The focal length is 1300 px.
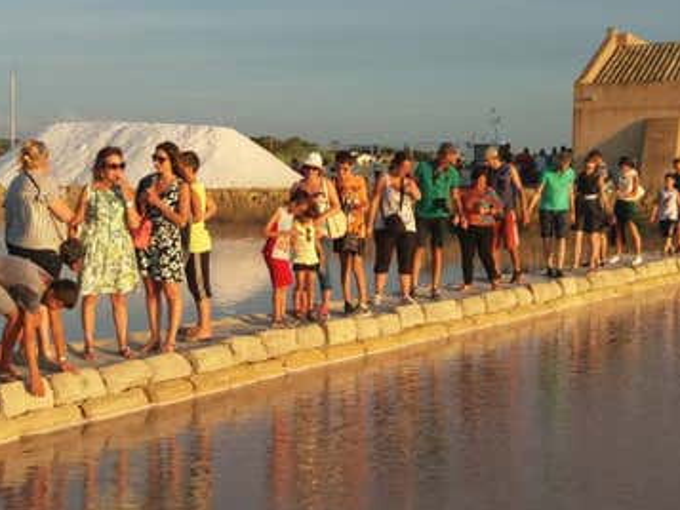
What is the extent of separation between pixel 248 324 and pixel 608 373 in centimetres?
325

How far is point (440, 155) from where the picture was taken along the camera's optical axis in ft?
43.4

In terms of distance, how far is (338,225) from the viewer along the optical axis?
12.2 meters

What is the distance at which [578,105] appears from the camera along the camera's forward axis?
118 ft

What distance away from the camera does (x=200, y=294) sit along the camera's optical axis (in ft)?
34.3

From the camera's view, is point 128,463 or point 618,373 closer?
point 128,463

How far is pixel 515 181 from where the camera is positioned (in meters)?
15.0

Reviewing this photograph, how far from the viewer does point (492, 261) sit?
14.3 meters

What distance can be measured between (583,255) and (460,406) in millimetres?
13396

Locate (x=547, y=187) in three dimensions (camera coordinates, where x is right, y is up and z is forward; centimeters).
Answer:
(248, 80, 1548)

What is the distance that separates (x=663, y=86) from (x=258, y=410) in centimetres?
2811

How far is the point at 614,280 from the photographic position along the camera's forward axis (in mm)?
16125

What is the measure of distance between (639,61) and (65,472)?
31660 mm

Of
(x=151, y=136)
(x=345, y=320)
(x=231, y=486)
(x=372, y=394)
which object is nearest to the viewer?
(x=231, y=486)

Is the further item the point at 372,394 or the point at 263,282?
the point at 263,282

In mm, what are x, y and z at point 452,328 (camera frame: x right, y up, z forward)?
(1091, -714, 12564)

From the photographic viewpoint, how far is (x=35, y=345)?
7.94 metres

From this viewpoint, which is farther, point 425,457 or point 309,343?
point 309,343

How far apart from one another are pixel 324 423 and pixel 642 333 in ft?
17.5

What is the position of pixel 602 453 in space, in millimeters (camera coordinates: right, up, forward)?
(1477, -1119, 7249)

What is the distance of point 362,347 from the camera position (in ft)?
36.7

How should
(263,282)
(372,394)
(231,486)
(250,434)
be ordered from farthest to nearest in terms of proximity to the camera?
(263,282), (372,394), (250,434), (231,486)

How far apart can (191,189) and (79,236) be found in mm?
1014
